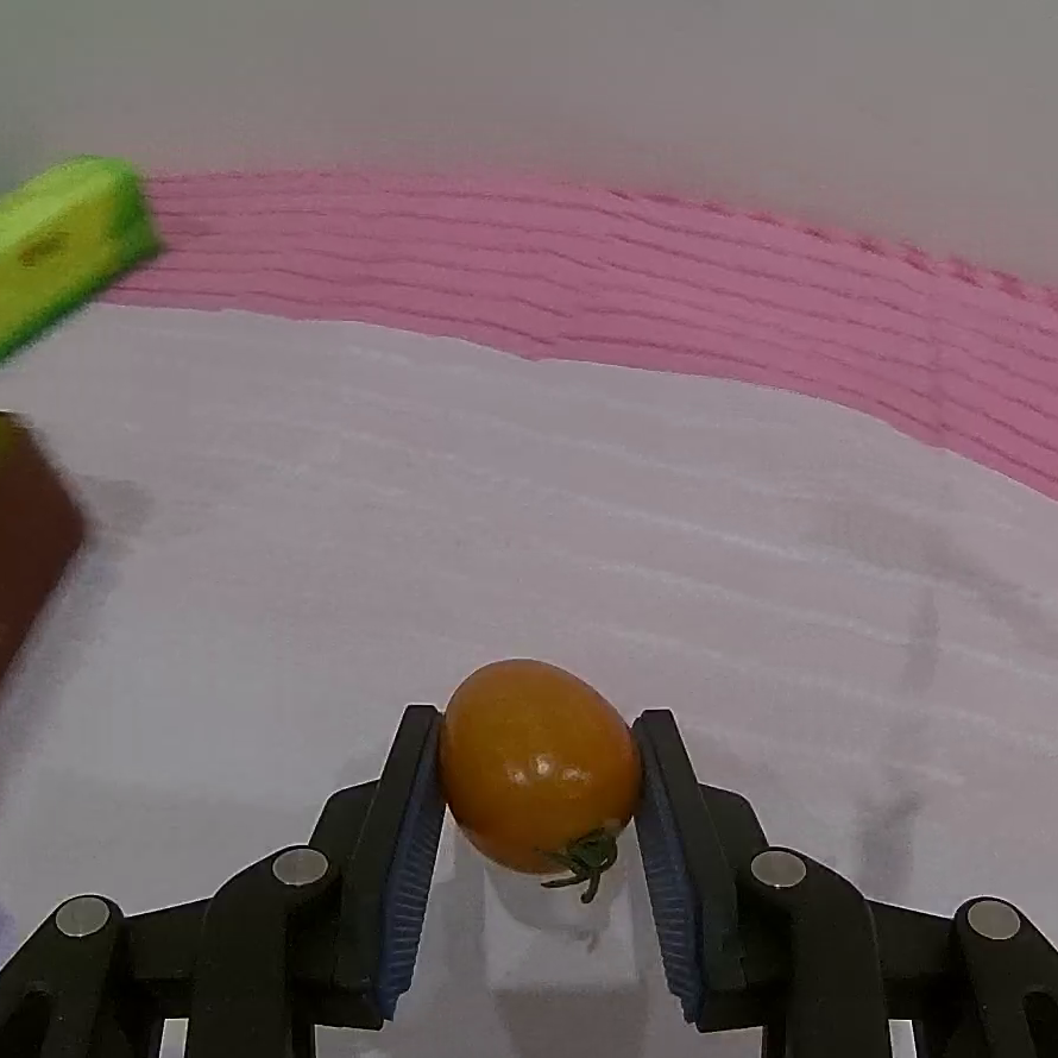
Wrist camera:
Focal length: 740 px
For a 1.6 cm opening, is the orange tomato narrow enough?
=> no
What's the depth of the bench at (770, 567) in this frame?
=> 20 cm
